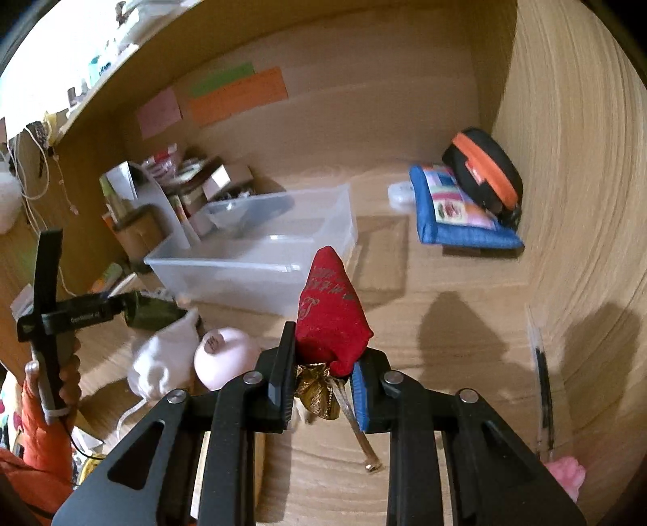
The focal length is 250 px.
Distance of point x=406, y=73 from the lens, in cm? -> The depth is 27.9 centimetres.
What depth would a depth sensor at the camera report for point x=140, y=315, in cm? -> Depth: 20.9 centimetres.
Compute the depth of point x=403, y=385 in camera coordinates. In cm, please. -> Maybe 7.0 centimetres.
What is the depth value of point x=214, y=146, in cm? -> 43.1 centimetres.
